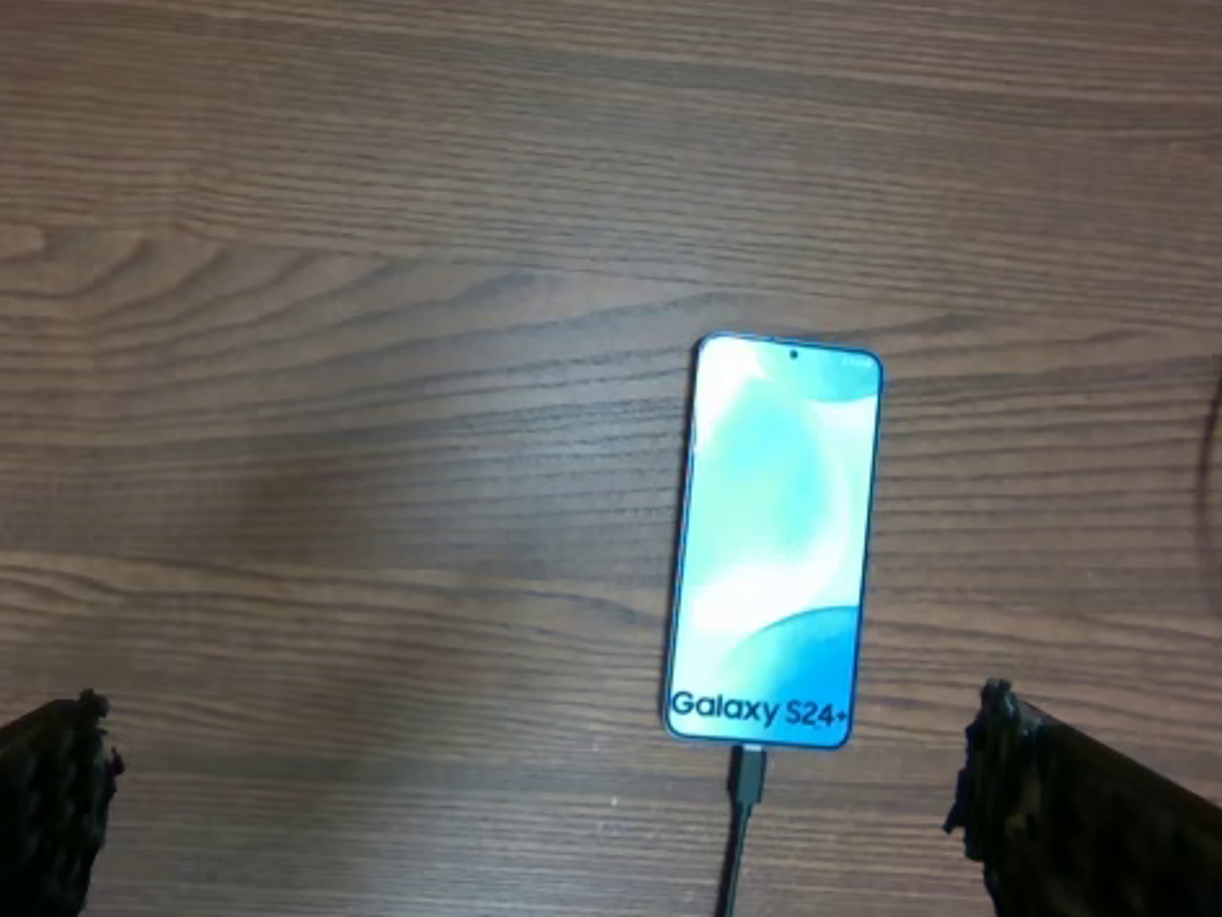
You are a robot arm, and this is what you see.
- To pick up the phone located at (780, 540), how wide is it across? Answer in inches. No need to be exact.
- about 3 inches
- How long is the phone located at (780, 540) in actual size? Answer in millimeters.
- about 156 millimeters
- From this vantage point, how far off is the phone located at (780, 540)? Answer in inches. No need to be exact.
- about 13 inches
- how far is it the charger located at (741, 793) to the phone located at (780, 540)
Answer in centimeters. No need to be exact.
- about 10 centimeters
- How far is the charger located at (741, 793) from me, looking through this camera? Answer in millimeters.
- about 325 millimeters
